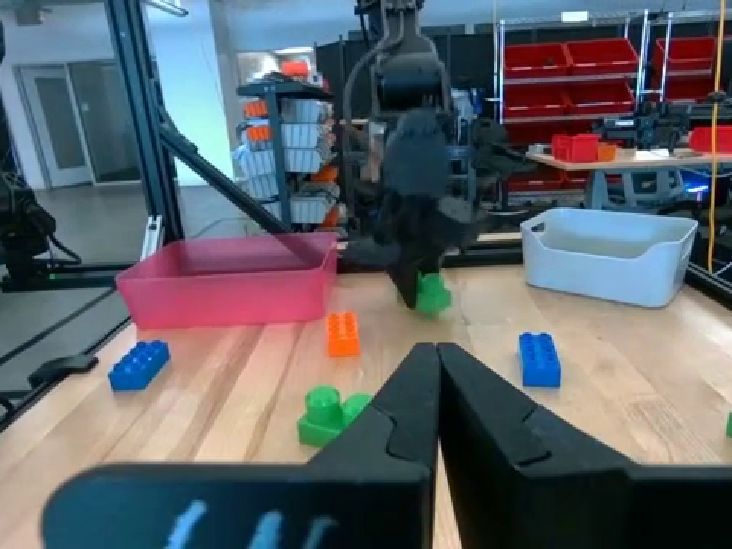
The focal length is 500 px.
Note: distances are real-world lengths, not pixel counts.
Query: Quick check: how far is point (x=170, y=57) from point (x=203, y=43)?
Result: 34 cm
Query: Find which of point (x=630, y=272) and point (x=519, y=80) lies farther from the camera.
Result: Point (x=519, y=80)
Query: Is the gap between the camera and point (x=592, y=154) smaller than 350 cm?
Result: Yes
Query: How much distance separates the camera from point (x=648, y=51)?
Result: 364 cm
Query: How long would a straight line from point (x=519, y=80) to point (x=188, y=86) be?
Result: 302 cm
